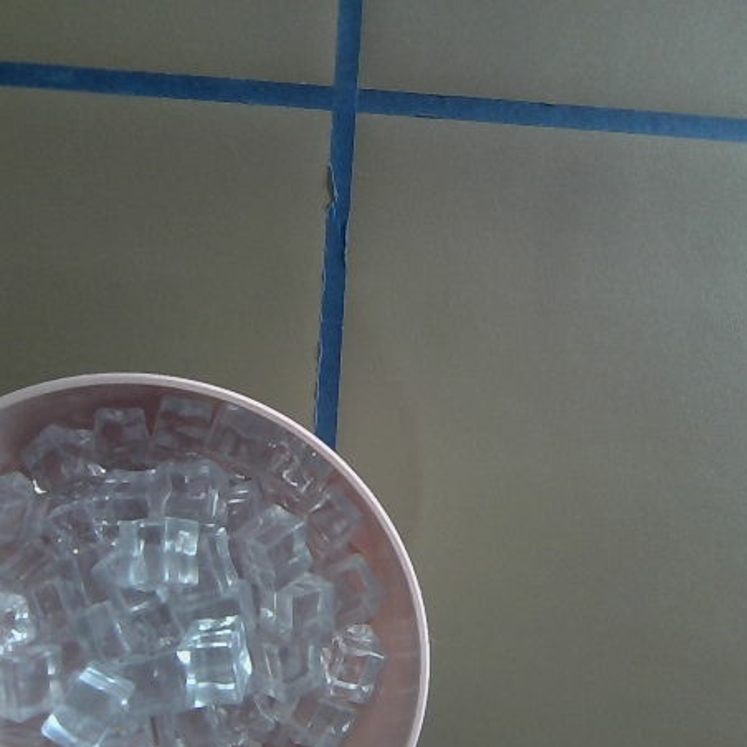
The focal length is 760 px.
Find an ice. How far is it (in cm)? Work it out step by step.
Location: (23, 676)
Opposite edges: (24, 648), (24, 721)
Span in the image = 721 - 648 = 73 px
Physical span ≈ 2.9 cm
Depth = focal length × physical span / span in the image = 760 × 2.9 / 73 = 30.2 cm
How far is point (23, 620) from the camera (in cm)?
29.5
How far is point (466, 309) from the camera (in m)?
0.349
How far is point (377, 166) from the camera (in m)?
0.339
